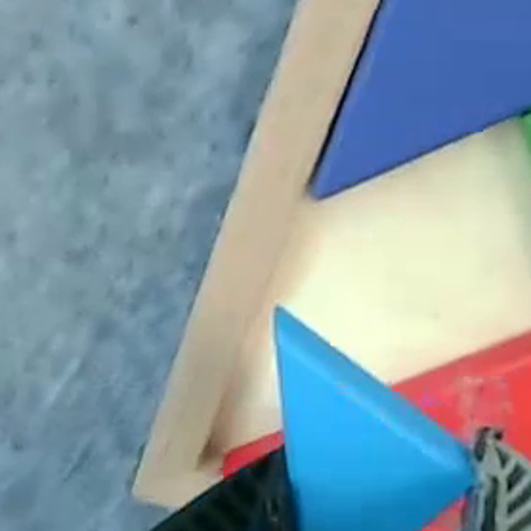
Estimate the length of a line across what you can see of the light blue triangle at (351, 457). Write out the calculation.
Physical size ≈ 2.4 cm
Endpoints: (286, 465), (460, 444)
Size in pixels = sqrt((460 - 286)^2 + (465 - 444)^2) = 175 px
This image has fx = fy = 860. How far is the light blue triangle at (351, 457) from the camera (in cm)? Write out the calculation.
Depth = focal length * physical size / size in pixels = 860 * 2.4 / 175 = 11.8 cm
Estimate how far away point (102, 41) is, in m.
0.128
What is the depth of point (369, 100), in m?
0.125
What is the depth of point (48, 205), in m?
0.139
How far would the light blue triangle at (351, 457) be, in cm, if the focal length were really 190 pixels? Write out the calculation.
Depth = focal length * physical size / size in pixels = 190 * 2.4 / 175 = 2.6 cm
